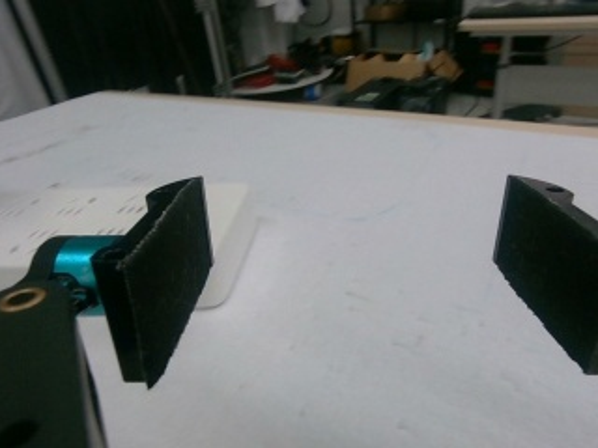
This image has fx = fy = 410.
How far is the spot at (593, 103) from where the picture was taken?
It's 1.49 metres away.
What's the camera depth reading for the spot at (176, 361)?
Its depth is about 0.19 metres.
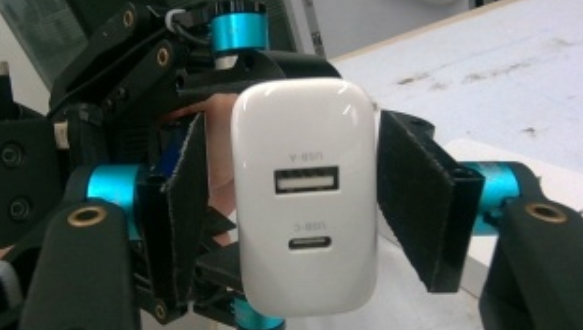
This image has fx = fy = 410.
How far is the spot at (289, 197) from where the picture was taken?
It's 0.10 metres away.
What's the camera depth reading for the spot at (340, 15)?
Its depth is about 1.81 metres.
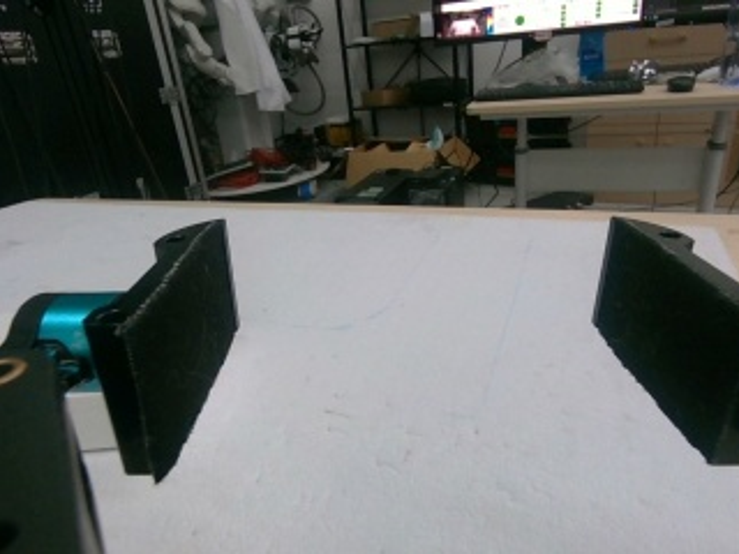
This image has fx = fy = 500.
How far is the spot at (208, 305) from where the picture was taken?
It's 0.10 metres away.
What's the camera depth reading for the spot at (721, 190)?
Its depth is about 2.06 metres.
